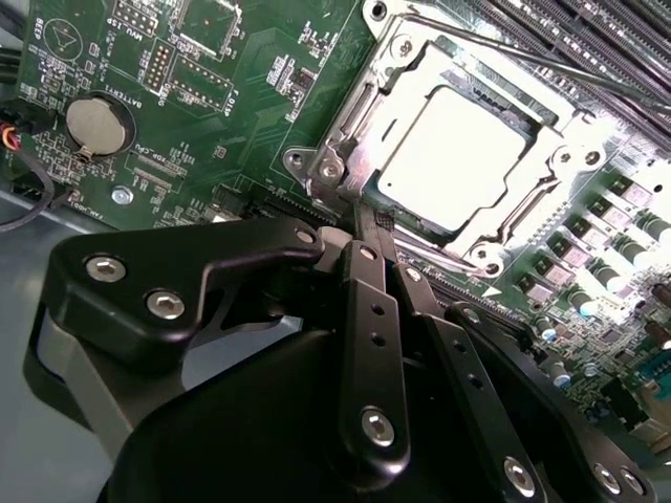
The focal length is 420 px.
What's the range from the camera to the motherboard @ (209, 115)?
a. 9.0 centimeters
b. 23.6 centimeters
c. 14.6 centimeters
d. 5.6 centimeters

c. 14.6 centimeters

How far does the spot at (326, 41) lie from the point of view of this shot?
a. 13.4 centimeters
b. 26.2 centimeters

a. 13.4 centimeters

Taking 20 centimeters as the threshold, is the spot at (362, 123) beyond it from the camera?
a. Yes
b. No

b. No

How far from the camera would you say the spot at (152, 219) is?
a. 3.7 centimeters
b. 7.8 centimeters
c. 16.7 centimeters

c. 16.7 centimeters

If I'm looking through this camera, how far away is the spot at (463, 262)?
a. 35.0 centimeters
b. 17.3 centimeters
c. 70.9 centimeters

b. 17.3 centimeters

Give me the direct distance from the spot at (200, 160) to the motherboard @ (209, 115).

1.7 centimeters.

